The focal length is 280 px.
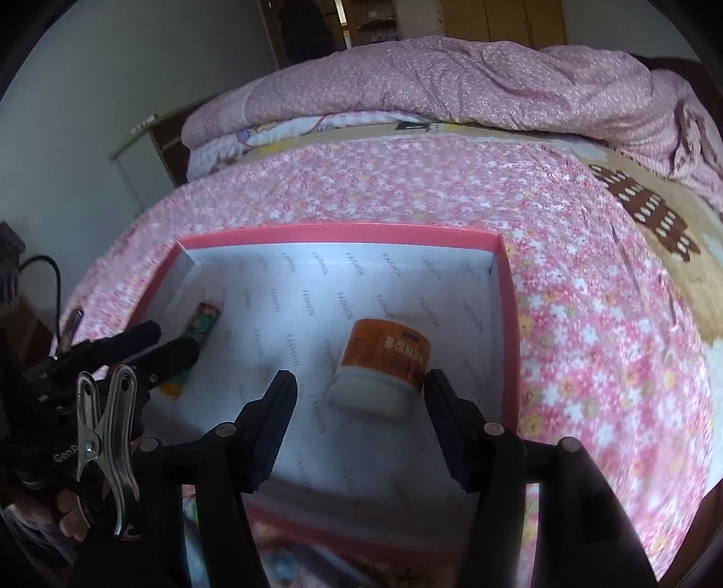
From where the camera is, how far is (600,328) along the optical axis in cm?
12.6

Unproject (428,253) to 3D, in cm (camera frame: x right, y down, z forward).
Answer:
(4.4, -3.3, 17.8)

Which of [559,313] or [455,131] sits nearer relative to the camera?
[559,313]

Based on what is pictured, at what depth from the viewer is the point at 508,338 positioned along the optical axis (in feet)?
0.408

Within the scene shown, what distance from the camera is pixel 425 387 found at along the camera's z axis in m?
0.110

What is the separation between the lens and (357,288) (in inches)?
7.32

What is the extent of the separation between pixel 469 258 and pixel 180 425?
0.230 metres

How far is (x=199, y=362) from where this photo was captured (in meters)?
0.178

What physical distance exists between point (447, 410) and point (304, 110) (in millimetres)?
695

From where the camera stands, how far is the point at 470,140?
37.9 centimetres

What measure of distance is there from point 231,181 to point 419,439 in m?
0.485

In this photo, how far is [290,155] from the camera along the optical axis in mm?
417

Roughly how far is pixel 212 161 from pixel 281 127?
0.247m

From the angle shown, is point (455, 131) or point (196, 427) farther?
point (455, 131)

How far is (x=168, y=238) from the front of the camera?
31.6 centimetres

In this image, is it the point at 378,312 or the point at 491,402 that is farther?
the point at 378,312

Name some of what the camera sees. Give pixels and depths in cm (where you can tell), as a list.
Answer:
- lighter (199, 334)
- box (343, 233): 18.7 cm
- orange label (384, 364): 11.1 cm

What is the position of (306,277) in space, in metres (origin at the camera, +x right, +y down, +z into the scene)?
(-0.041, -0.020, 0.201)
